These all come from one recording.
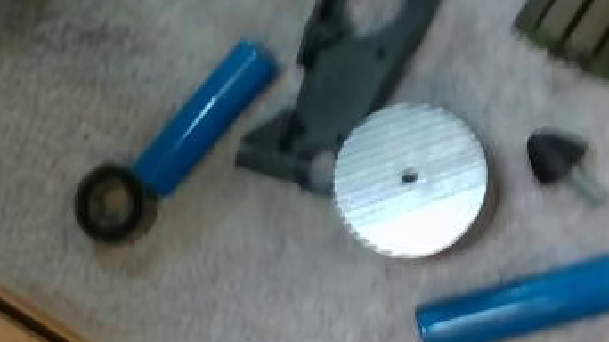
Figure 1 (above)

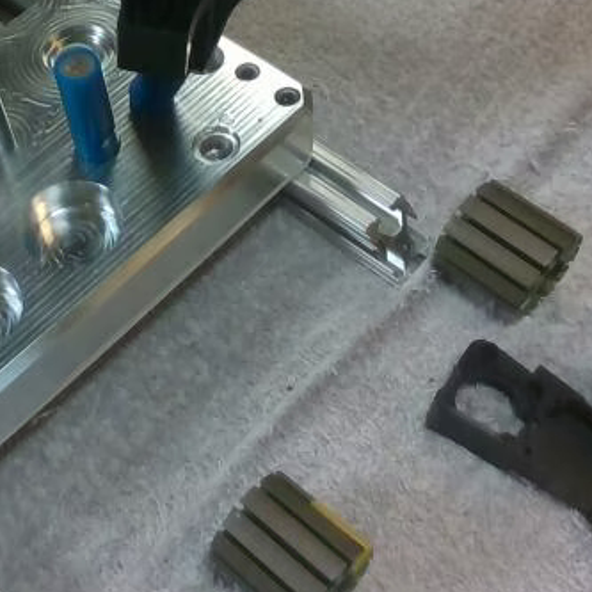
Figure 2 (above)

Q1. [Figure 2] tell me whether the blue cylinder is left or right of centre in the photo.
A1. left

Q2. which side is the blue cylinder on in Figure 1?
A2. right

